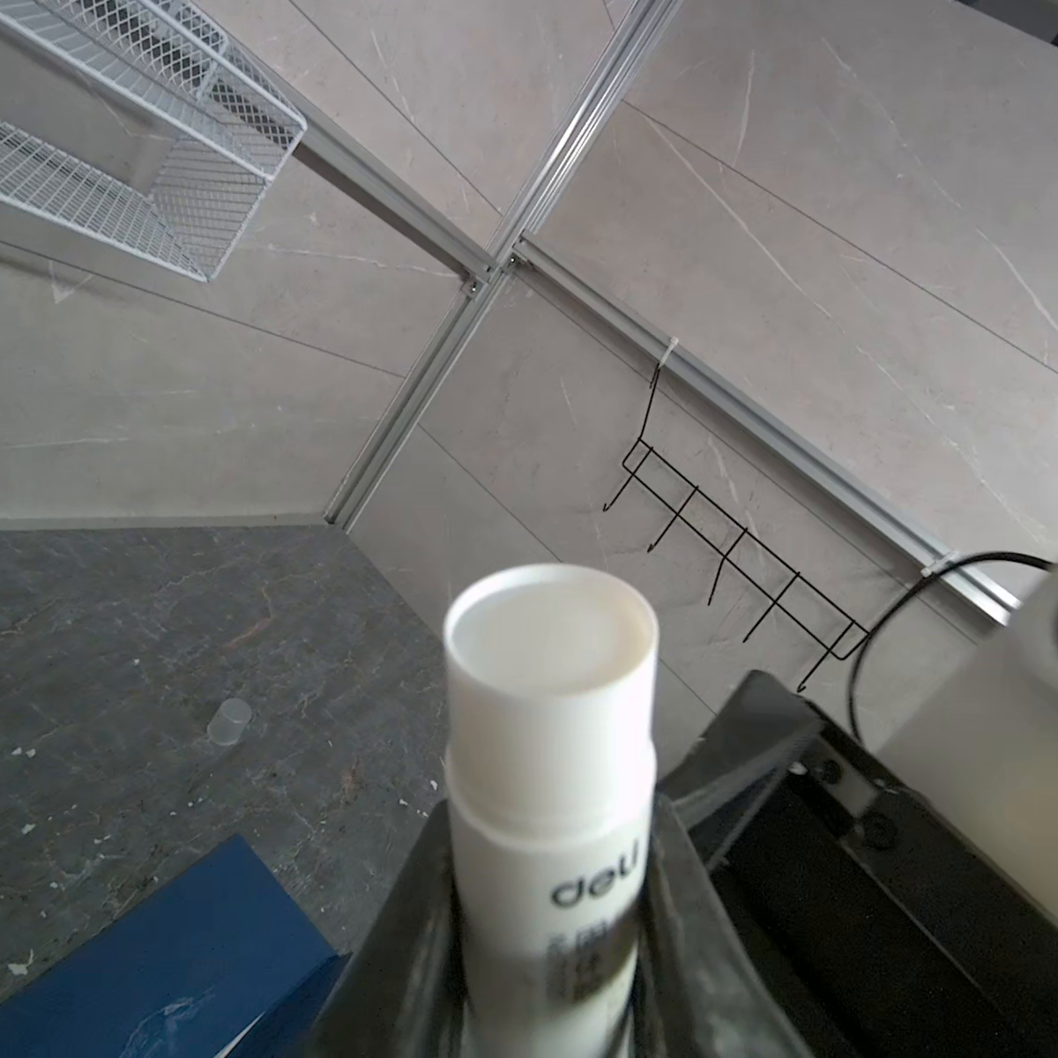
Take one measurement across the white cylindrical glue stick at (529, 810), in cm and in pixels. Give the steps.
Actual span ≈ 2.2 cm
Opposite edges: (448, 810), (652, 810)
Span in the image = 652 - 448 = 204 px
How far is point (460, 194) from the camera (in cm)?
73.4
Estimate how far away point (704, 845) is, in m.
0.129
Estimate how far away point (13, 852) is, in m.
0.348
